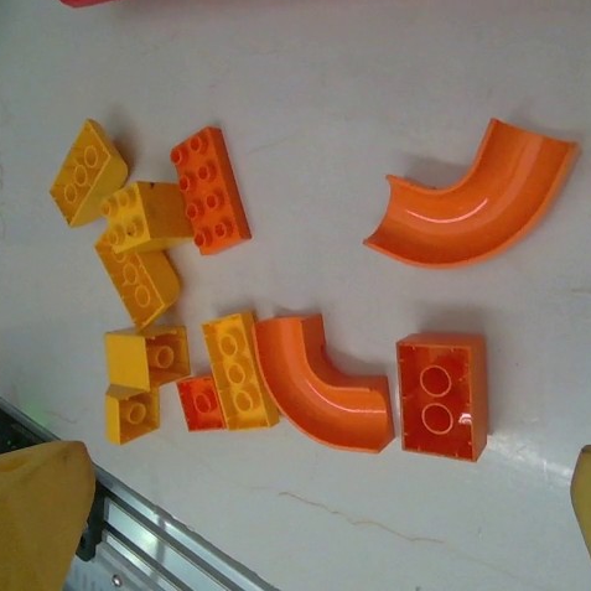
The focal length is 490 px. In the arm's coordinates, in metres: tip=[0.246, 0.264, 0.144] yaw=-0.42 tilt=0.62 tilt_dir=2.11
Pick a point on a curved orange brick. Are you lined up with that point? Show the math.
Curved orange brick: at (454, 226)
Spot straight below the gripper: (479, 347)
Offset right in the image ≈ -0.013 m
Offset up in the image ≈ 0.048 m
Image right, in the arm's axes = (cos(yaw), sin(yaw)) = (cos(-0.42), sin(-0.42)) = (0.913, -0.408)
Image up, in the arm's axes = (-sin(yaw), cos(yaw)) = (0.408, 0.913)
Move = offset right × image right + offset up × image up = -0.013 × (0.913, -0.408) + 0.048 × (0.408, 0.913) = (0.008, 0.049) m
New position = tip + move = (0.246, 0.264) + (0.008, 0.049) = (0.254, 0.313) m
Distance to move = √(0.008² + 0.049²) = 0.050 m
Lined up (within 0.02 m)? 0.050 ≥ 0.02, so no
